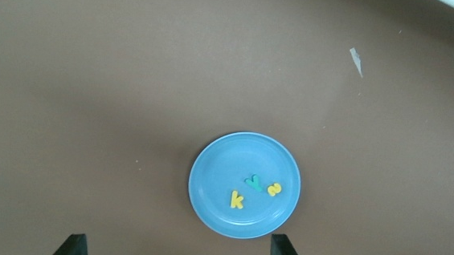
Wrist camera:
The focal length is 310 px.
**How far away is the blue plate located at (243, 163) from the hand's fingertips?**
412 millimeters

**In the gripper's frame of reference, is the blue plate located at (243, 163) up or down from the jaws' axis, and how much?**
47 millimeters down

